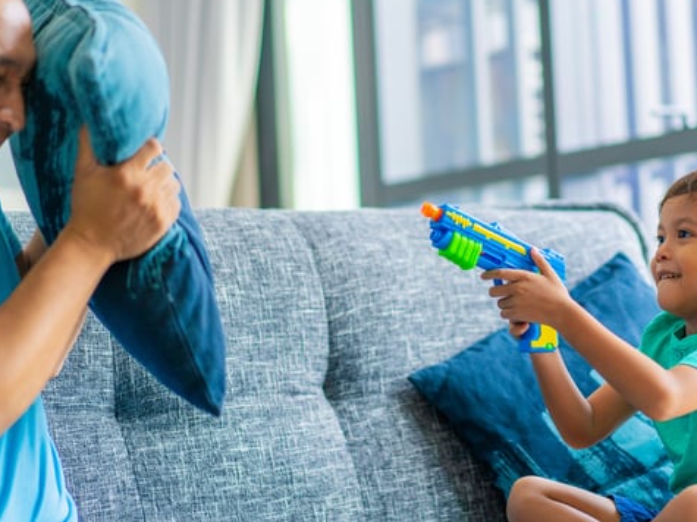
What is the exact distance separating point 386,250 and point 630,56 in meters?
1.85

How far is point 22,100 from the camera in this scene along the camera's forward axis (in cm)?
111

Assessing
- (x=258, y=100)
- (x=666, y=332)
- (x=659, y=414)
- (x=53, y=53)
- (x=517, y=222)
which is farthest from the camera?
(x=258, y=100)

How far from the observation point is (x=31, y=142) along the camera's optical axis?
114cm

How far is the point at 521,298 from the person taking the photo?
1.57 metres

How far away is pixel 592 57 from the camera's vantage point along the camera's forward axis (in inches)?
141

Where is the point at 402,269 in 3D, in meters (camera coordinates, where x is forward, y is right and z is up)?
(1.93, 0.09, -0.01)

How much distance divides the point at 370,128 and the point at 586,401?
2750 millimetres

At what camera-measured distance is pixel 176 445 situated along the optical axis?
1.64 metres

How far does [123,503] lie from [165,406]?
151 mm

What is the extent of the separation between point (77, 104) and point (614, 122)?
8.92ft

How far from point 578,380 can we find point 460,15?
2.56 metres

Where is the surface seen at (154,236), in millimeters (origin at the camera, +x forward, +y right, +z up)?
(1095, -177, 22)

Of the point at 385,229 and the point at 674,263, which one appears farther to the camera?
the point at 385,229

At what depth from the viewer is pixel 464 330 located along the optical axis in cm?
196

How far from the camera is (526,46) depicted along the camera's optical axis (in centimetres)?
390

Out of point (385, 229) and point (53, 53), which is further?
point (385, 229)

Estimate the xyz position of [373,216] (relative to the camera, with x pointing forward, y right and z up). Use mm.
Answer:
(2000, 42, 76)

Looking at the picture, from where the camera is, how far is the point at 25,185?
119cm

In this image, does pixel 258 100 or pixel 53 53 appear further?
pixel 258 100

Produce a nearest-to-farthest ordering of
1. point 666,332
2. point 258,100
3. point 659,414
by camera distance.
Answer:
point 659,414 → point 666,332 → point 258,100

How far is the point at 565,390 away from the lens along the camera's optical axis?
1.71 metres

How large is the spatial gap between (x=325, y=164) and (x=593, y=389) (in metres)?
2.75
